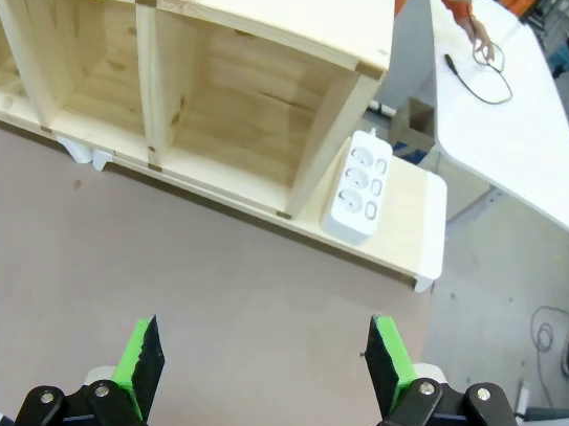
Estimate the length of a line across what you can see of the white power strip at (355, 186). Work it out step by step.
Physical size ≈ 7.2 cm
Edge pixels: (336, 180), (383, 196)
Size in pixels = √((383 - 336)² + (196 - 180)²) = 50 px
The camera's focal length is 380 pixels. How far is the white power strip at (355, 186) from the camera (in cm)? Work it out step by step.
Distance = focal length × physical size / size in pixels = 380 × 7.2 / 50 = 54.7 cm
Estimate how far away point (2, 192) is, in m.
0.51
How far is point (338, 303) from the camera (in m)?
0.54
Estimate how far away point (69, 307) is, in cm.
46.5
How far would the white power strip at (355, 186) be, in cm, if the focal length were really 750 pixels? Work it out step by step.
Distance = focal length × physical size / size in pixels = 750 × 7.2 / 50 = 108.0 cm
